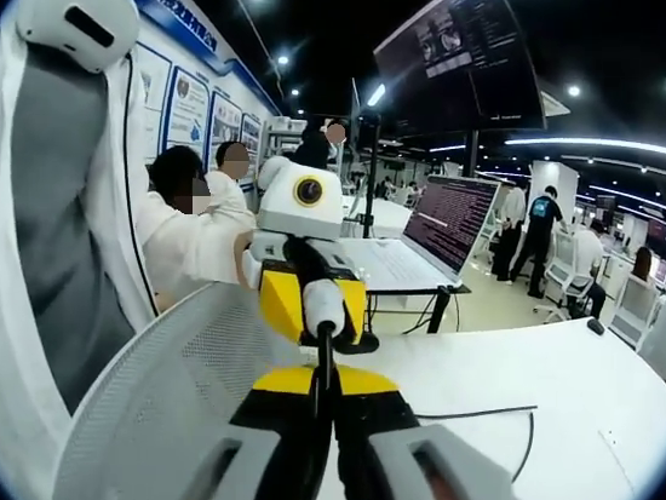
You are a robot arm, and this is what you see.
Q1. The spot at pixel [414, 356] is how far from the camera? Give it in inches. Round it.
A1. Roughly 20 inches.

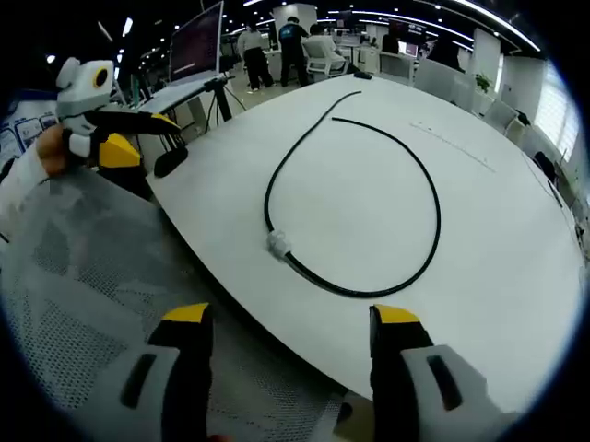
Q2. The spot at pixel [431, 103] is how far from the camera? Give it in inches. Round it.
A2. Roughly 23 inches.

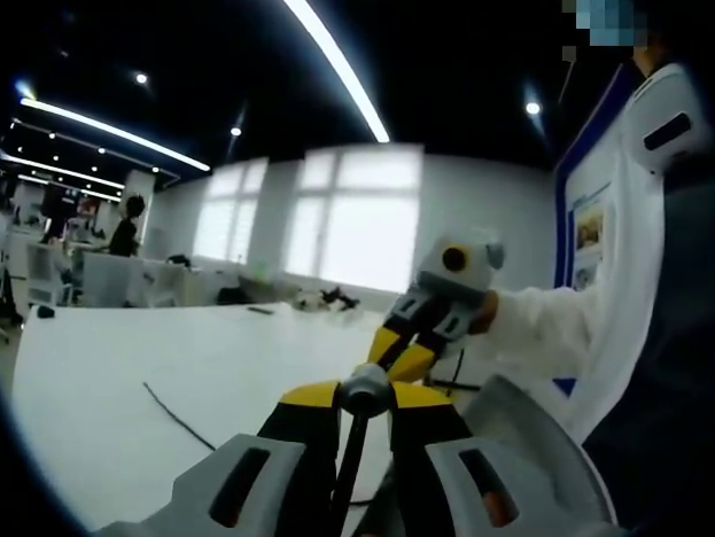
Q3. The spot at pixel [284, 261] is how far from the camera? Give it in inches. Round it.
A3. Roughly 120 inches.

